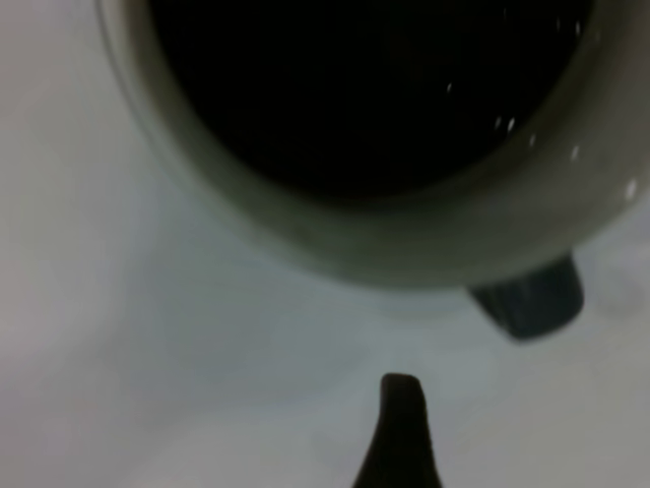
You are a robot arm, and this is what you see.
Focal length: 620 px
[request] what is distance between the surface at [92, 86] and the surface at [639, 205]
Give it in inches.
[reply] 7.4 in
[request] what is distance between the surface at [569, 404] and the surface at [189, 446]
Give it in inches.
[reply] 6.2 in
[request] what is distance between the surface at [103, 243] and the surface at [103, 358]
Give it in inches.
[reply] 1.7 in
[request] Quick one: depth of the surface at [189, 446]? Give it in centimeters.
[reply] 23.5 cm
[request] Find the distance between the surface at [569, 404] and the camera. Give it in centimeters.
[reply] 26.4 cm
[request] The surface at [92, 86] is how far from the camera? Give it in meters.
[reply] 0.173 m
